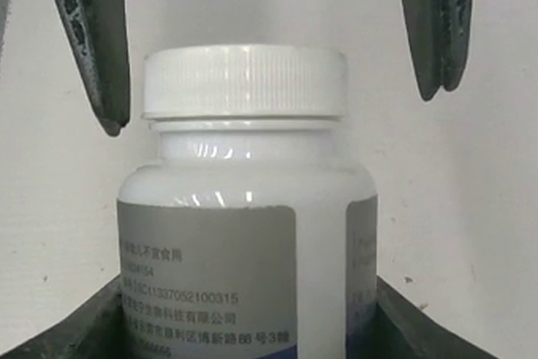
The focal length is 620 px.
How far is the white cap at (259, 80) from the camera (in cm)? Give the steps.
True size ≈ 3.6 cm
Edges: (144, 82), (345, 80)
Size in pixels = √((345 - 144)² + (82 - 80)²) = 201 px
Distance from the camera = focal length · true size / size in pixels = 620 · 3.6 / 201 = 11.1 cm
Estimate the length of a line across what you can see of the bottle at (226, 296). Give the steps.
True size ≈ 4.7 cm
Edges: (122, 296), (375, 296)
Size in pixels = 375 - 122 = 253 px
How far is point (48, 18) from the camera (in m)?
0.391
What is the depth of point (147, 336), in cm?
10.8
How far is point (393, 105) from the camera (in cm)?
37.4
